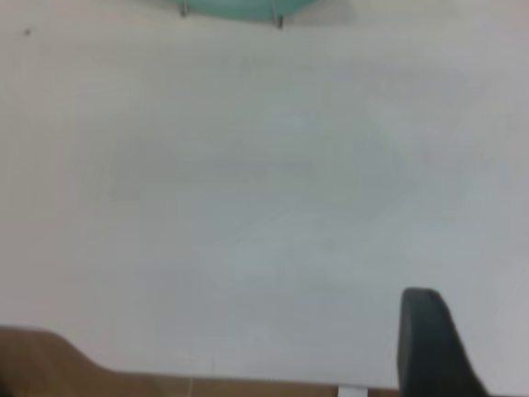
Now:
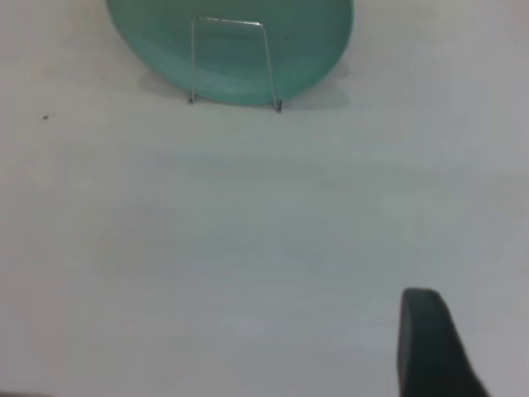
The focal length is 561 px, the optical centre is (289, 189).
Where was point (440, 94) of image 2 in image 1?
[456, 8]
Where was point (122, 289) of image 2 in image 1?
[117, 220]
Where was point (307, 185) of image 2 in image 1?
[310, 110]
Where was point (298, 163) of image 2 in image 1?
[300, 86]
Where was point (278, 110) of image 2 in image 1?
[279, 26]
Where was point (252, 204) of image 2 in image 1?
[252, 130]
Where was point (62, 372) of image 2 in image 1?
[59, 304]
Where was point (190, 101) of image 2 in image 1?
[183, 14]
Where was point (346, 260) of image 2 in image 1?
[349, 191]
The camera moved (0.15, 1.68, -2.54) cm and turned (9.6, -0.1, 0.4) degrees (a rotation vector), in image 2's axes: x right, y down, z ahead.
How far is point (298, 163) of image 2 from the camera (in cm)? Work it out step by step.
Same point in image 1: (300, 86)
Lens distortion: small
Corrected for the turn = (300, 86) rotated by (-9.6, 0.1, -0.4) degrees = (300, 181)
Disparity in y = 181 − 163 = 18 px
Pixels from centre = 181 − 189 = -8 px
Depth = (focal length × move down − pixels from centre × move ahead) / disparity = (561 × 1.68 − (-8) × (-2.54)) / 18 = (942.48 − 20.32) / 18 = 922.16 / 18 = 51.2 cm
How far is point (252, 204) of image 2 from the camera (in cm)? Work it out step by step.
Same point in image 1: (252, 130)
Lens distortion: small
Corrected for the turn = (252, 130) rotated by (-9.6, 0.1, -0.4) degrees = (253, 225)
Disparity in y = 225 − 204 = 21 px
Pixels from centre = 225 − 189 = 36 px
Depth = (focal length × move down − pixels from centre × move ahead) / disparity = (561 × 1.68 − 36 × (-2.54)) / 21 = (942.48 − (-91.44)) / 21 = 1033.92 / 21 = 49.2 cm
